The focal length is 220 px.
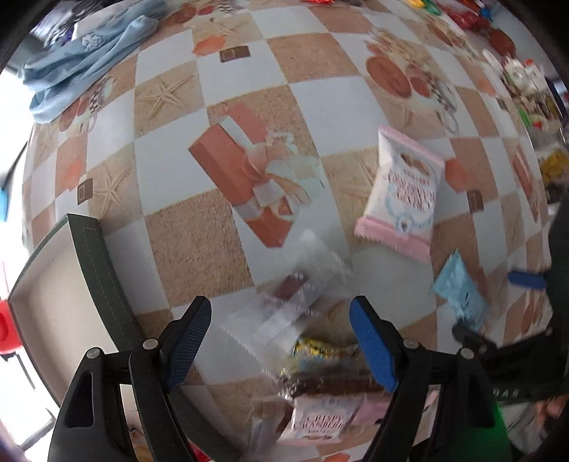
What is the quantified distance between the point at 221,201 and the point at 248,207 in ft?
0.057

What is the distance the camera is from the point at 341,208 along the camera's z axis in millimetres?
133

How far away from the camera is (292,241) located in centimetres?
13.5

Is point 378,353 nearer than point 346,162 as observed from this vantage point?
Yes

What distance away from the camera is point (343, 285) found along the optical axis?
0.450 ft

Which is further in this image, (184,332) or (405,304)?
(405,304)

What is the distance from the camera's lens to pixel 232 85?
12.8cm

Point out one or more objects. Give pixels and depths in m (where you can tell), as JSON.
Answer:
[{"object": "clear packet", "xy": [285, 306]}, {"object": "heaped snacks", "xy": [320, 391], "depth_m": 0.133}, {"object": "box", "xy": [92, 263], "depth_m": 0.126}, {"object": "crumpled light-blue cloth", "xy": [85, 53]}, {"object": "worktop", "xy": [199, 249], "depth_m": 0.133}]

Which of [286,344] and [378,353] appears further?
[286,344]

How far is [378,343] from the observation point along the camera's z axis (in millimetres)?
78

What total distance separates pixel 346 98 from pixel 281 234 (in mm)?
110

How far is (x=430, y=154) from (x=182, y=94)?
19.6 centimetres

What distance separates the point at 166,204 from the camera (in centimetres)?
13.1

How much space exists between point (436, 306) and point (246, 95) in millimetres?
212

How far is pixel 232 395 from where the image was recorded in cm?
13.7

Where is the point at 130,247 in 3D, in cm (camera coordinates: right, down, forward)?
(-11.0, 0.2, 13.2)

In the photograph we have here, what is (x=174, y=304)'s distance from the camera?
13.5cm

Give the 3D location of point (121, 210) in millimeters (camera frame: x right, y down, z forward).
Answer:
(-120, -26, 131)
